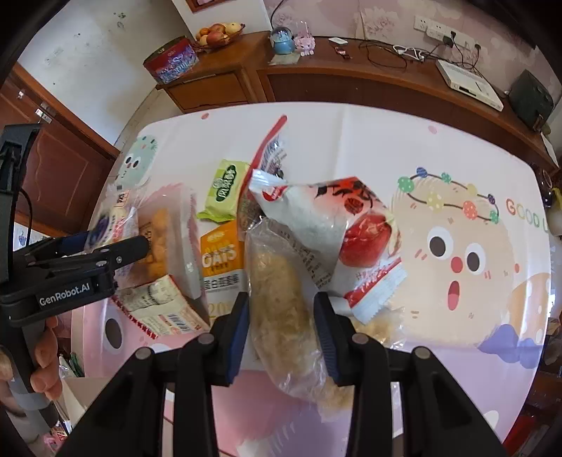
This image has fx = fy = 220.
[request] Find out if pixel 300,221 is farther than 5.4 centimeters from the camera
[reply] yes
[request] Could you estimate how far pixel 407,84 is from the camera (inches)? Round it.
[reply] 23
